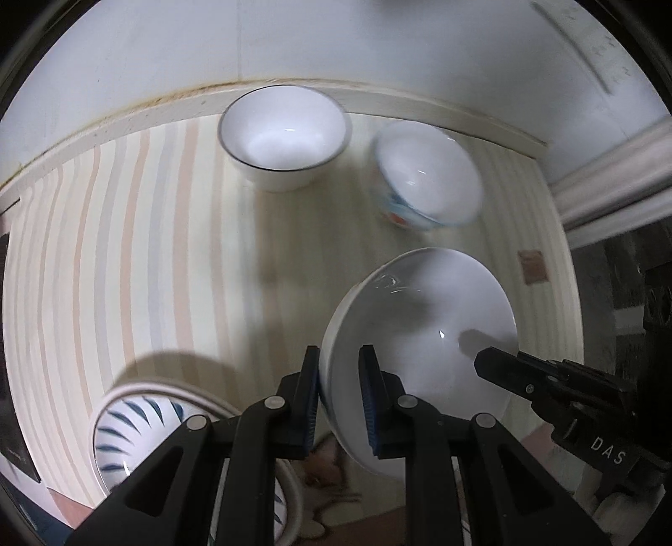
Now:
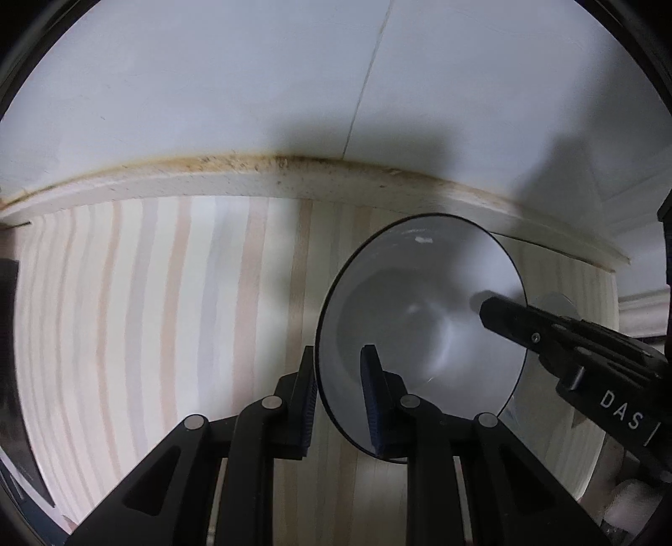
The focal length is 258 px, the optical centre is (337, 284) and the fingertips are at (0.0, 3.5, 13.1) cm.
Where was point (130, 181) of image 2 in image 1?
[109, 124]
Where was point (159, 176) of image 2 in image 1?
[129, 115]
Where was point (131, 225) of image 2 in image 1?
[106, 165]
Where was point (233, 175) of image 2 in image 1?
[176, 102]
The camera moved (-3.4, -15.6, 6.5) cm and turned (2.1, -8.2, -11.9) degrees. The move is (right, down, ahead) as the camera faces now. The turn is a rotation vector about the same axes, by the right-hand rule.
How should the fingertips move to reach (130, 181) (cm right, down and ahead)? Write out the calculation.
Match in image 1: (109, 124)
Lens distortion: too large to triangulate
Depth ≈ 16.0 cm
Right of the camera ≈ -18.4 cm
Down from the camera ≈ -9.1 cm
Offset = (right, down, depth) - fingertips = (-18.4, -9.1, 16.0) - (0.0, 3.5, 13.1) = (-18.4, -12.6, 2.9) cm
Would closing now pinch that exact spot? no
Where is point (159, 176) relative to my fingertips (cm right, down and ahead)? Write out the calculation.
Match in image 1: (129, 115)
Lens distortion: too large to triangulate
Depth ≈ 16.1 cm
Right of the camera ≈ -14.6 cm
Down from the camera ≈ -8.9 cm
Offset = (right, down, depth) - fingertips = (-14.6, -8.9, 16.1) - (0.0, 3.5, 13.1) = (-14.6, -12.4, 3.0) cm
Would closing now pinch that exact spot? no
